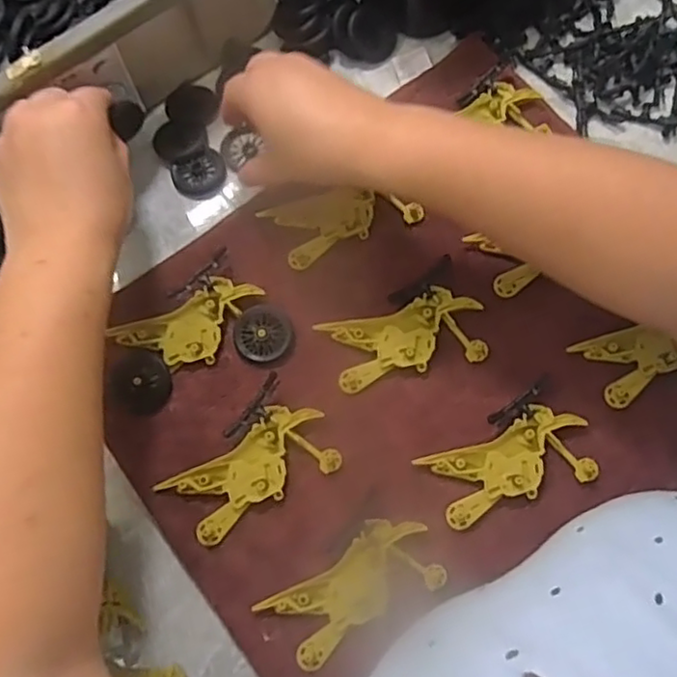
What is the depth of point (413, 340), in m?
0.415
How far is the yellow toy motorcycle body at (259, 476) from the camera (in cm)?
39.8
